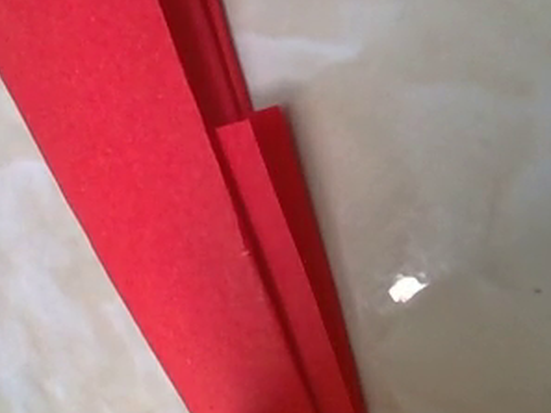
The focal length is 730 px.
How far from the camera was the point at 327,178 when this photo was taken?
70 mm

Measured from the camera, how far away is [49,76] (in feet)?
0.316

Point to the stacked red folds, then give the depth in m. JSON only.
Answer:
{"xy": [115, 112], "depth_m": 0.087}

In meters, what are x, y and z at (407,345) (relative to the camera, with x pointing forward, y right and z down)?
(0.068, 0.012, 0.013)

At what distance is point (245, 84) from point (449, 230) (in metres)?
0.026

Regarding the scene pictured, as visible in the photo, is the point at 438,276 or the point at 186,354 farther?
the point at 186,354

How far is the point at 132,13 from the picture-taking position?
0.079 meters

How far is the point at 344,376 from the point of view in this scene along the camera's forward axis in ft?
0.239

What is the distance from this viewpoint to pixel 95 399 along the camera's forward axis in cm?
11.6

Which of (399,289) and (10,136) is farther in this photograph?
(10,136)

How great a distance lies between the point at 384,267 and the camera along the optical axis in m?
0.068

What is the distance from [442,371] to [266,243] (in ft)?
0.070

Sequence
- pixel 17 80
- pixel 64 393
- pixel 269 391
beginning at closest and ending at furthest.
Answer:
1. pixel 269 391
2. pixel 17 80
3. pixel 64 393

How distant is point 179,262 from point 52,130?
0.030 metres

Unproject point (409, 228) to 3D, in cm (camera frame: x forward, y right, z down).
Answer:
(6.4, 1.2, 0.2)

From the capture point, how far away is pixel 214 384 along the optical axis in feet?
0.290

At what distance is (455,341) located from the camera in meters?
0.064
